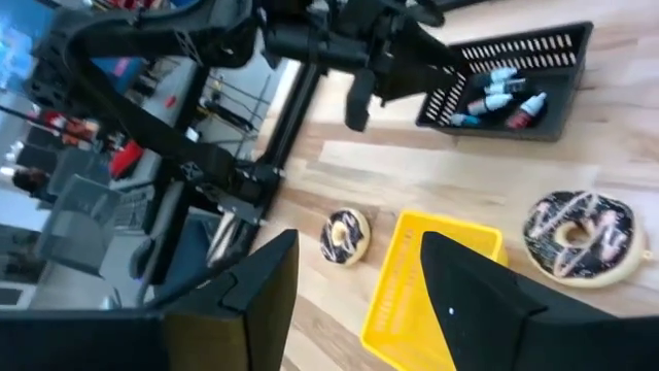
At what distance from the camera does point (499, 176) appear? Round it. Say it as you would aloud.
Thirty-seven centimetres
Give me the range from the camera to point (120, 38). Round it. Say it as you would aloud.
Thirty-six centimetres
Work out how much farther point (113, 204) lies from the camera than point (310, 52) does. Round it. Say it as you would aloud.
One hundred twenty-three centimetres
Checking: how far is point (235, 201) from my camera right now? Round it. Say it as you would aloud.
Seventy-three centimetres
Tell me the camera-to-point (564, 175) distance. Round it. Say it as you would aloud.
Thirty-two centimetres
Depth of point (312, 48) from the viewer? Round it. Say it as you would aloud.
Thirty-four centimetres
